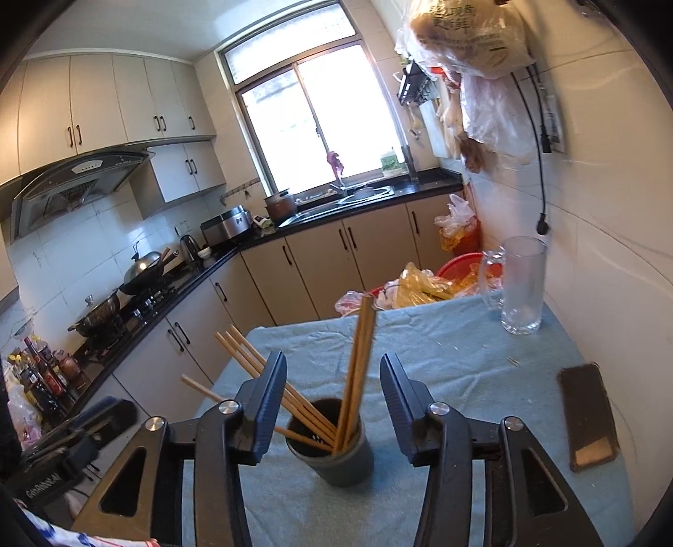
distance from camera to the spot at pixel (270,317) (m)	1.9
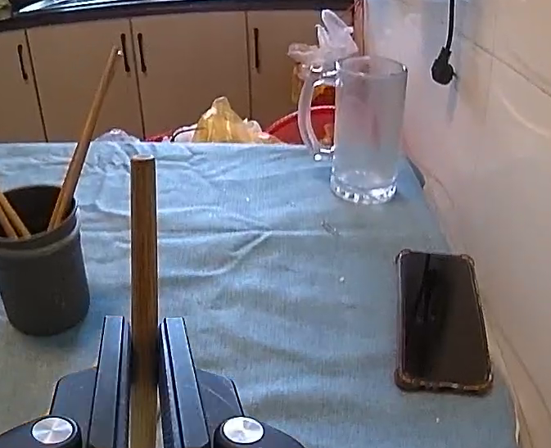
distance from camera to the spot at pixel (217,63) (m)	1.5
